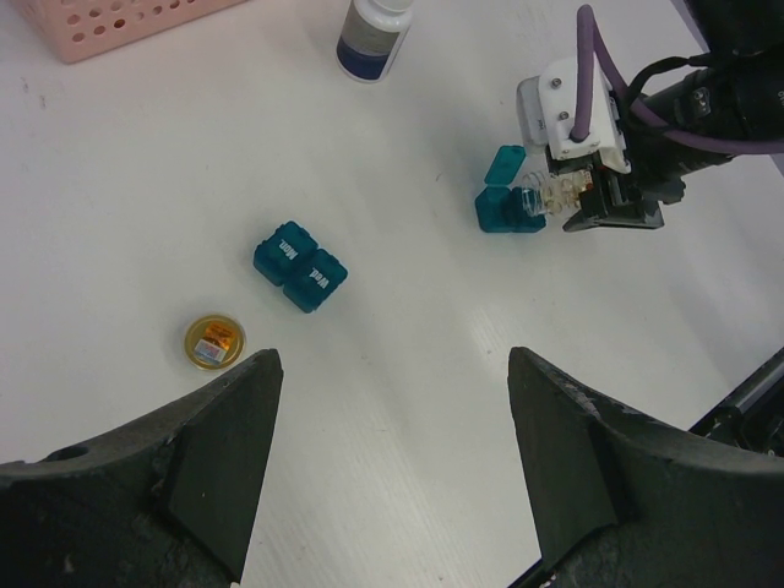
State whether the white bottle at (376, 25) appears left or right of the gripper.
That's left.
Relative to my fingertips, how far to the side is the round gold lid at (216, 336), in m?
My estimate is 0.113 meters left.
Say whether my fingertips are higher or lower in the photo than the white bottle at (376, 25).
The fingertips are lower in the photo.
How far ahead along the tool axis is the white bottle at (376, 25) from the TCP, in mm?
Close to 316 millimeters.
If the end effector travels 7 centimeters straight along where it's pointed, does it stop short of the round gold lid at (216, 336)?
Yes.
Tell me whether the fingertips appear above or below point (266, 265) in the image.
The fingertips appear below point (266, 265) in the image.
